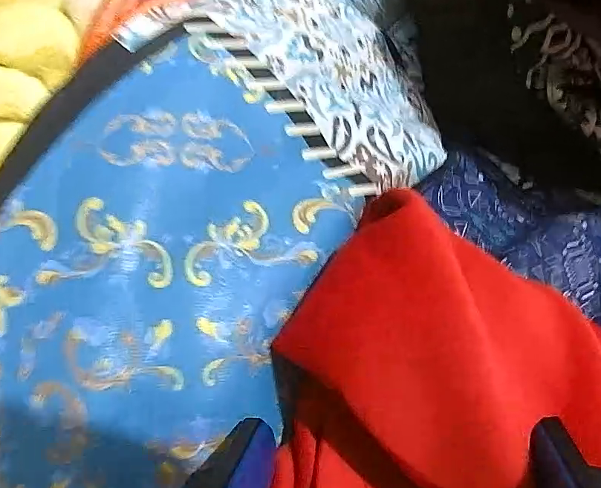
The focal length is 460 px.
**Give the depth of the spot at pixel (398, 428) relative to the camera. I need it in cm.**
9.9 cm.

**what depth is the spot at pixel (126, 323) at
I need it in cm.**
10.7 cm.

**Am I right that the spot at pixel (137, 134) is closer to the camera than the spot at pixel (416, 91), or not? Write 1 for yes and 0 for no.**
1

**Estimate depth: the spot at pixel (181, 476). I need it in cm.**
10.3 cm.

